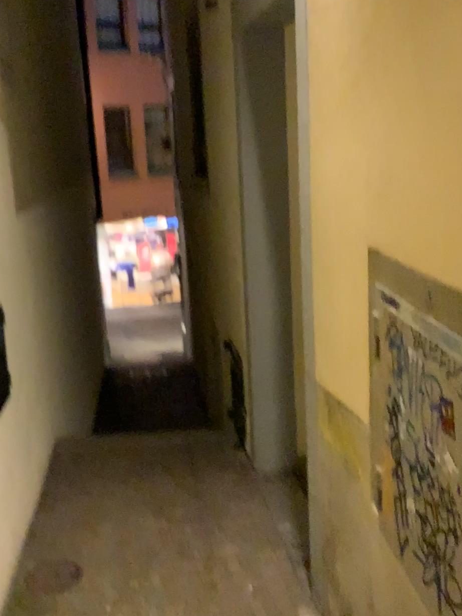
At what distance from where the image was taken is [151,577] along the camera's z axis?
3872mm

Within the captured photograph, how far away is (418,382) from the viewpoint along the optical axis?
188cm

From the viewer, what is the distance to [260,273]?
4620mm

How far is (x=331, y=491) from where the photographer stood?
3.07m

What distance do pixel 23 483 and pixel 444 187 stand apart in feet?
11.2

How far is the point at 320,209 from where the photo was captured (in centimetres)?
292

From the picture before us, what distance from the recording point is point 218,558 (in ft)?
13.3

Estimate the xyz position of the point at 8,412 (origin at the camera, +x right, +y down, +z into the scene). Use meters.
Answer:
(-1.18, 0.55, 4.19)

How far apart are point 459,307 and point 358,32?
98 centimetres

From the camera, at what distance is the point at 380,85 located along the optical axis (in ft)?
6.77

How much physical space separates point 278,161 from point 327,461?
6.68 ft

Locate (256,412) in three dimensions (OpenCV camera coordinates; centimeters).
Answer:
(15, 61, 472)

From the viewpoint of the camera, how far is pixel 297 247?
3738 millimetres

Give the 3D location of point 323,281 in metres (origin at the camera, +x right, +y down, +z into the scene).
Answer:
(0.33, -0.10, 2.90)

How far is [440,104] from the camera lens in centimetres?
166
